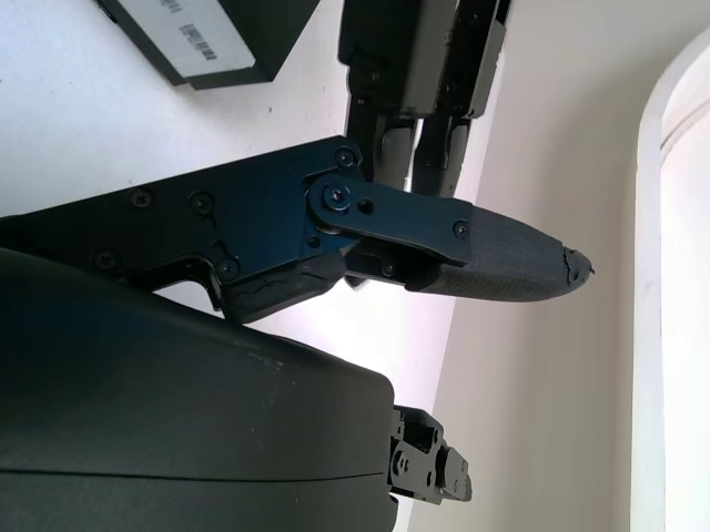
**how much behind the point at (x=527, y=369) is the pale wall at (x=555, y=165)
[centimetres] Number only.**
24.2

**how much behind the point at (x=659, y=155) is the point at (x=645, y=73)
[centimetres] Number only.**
26.2

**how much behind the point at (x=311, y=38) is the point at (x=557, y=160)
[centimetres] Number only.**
69.3

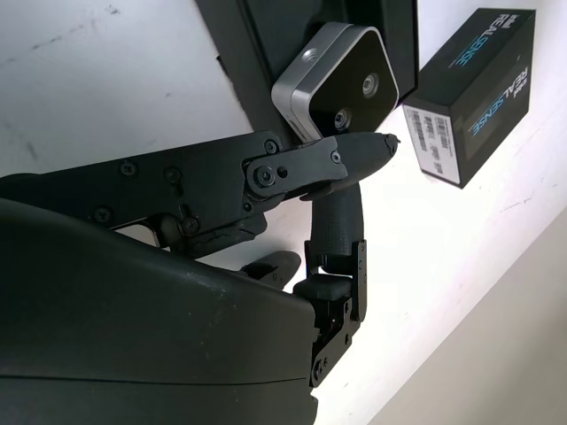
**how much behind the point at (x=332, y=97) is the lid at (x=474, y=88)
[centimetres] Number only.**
9.2

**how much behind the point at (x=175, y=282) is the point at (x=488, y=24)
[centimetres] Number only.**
17.4

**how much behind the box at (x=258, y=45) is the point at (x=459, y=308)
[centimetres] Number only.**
43.6

